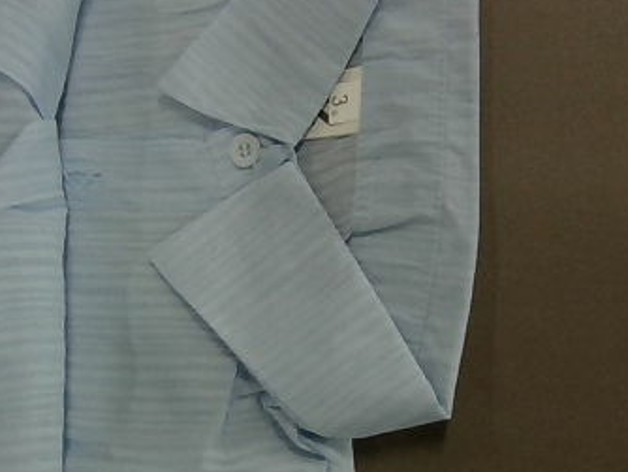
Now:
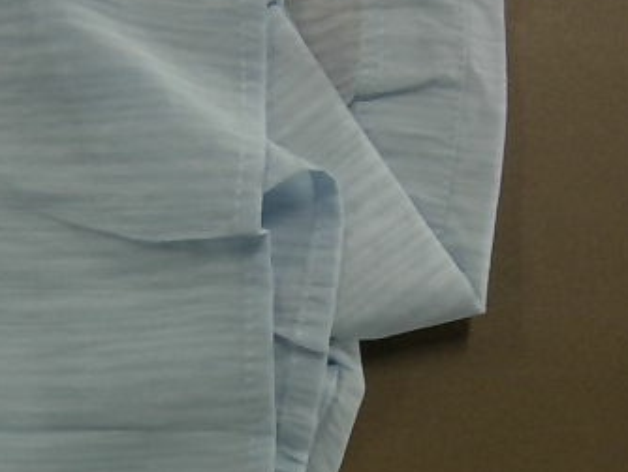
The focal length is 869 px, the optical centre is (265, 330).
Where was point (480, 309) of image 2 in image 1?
[444, 415]
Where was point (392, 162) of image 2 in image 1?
[379, 288]
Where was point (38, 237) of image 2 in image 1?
[105, 352]
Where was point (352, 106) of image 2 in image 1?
[349, 241]
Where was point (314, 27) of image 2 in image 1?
[323, 176]
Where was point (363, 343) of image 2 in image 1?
[354, 440]
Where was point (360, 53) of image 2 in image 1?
[355, 198]
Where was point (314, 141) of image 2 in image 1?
[315, 272]
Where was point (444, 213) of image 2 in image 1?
[420, 331]
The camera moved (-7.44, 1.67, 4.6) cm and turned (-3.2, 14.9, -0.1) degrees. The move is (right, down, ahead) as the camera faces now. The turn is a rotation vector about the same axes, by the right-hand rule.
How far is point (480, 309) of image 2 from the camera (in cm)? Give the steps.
Same point in image 1: (444, 415)
Lens distortion: small
Without the rotation = (444, 415) rotated by (3.2, -14.9, 0.1) degrees = (215, 365)
Shift in x = 215 − 480 = -265 px
Pixels from centre = 215 − 265 = -50 px
Depth = (focal length × move right − pixels from centre × move ahead) ÷ shift = (869 × (-7.44) − (-50) × 4.6) ÷ (-265) = (-6465.36 − (-230)) ÷ (-265) = -6235.36 ÷ (-265) = 23.5 cm
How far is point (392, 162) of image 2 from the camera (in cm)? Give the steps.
Same point in image 1: (379, 288)
Lens distortion: small
Without the rotation = (379, 288) rotated by (3.2, -14.9, 0.1) degrees = (152, 239)
Shift in x = 152 − 392 = -240 px
Pixels from centre = 152 − 265 = -113 px
Depth = (focal length × move right − pixels from centre × move ahead) ÷ shift = (869 × (-7.44) − (-113) × 4.6) ÷ (-240) = (-6465.36 − (-519.8)) ÷ (-240) = -5945.56 ÷ (-240) = 24.8 cm
